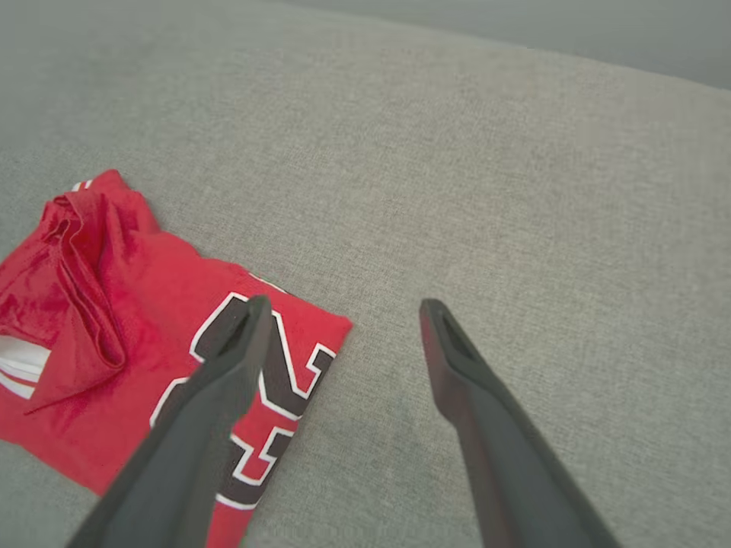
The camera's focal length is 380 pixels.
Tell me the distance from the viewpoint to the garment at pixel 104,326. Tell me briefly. That's 209 millimetres.
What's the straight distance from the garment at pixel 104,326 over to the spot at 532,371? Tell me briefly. approx 246 millimetres
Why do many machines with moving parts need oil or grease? Oil or grease reduces friction and wear between the moving parts.
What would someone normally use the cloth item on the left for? It is normally worn as clothing.
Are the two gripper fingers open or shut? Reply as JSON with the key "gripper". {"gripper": "open"}
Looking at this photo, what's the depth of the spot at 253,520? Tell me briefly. I'd estimate 197 millimetres.
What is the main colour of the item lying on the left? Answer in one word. Red
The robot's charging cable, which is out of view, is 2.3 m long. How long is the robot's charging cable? The charging cable is 2.3 m long.
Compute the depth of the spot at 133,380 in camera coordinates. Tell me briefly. It's roughly 210 millimetres from the lens.
